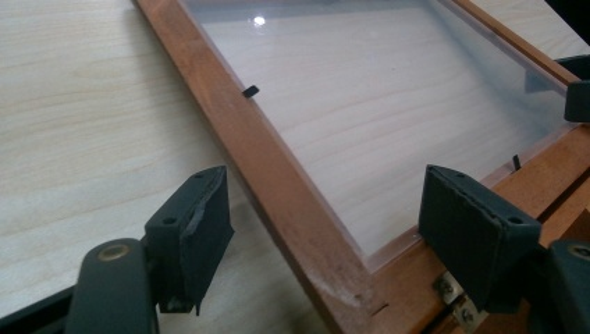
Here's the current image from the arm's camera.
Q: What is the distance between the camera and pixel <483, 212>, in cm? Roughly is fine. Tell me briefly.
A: It's 7 centimeters away.
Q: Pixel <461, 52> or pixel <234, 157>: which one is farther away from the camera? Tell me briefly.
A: Pixel <461, 52> is further.
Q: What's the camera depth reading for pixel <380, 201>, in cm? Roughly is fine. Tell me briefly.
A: Maybe 16 centimeters.
